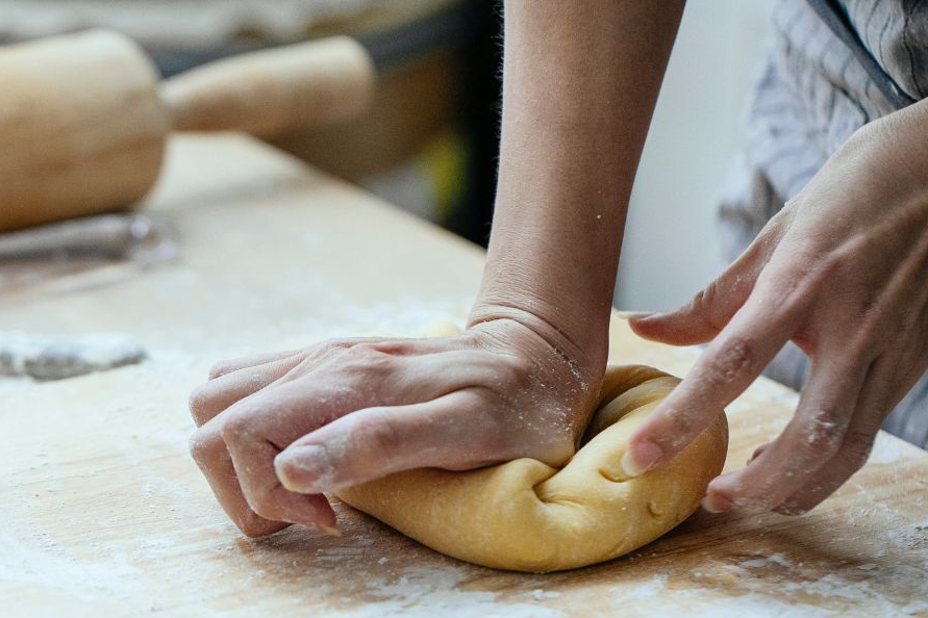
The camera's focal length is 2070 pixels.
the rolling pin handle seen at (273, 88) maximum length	11.8cm
